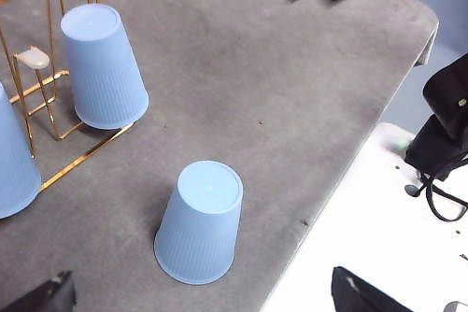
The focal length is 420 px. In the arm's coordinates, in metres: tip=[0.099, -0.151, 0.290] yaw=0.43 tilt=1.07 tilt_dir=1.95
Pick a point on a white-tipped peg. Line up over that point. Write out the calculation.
White-tipped peg: at (35, 56)
Where the gripper would land: below the image
Error right in the image ≈ -0.136 m
Error up in the image ≈ 0.260 m
Image right, in the arm's axes = (cos(yaw), sin(yaw)) = (cos(0.43), sin(0.43)) = (0.909, 0.417)
Image up, in the arm's axes = (-sin(yaw), cos(yaw)) = (-0.417, 0.909)
Move = error right × image right + error up × image up = -0.136 × (0.909, 0.417) + 0.260 × (-0.417, 0.909) = (-0.232, 0.180) m
New position = tip + move = (0.099, -0.151) + (-0.232, 0.180) = (-0.133, 0.029) m
Distance to move = √((-0.232)² + 0.180²) = 0.294 m
Lined up to begin with (within 0.02 m)? 0.294 ≥ 0.02, so no
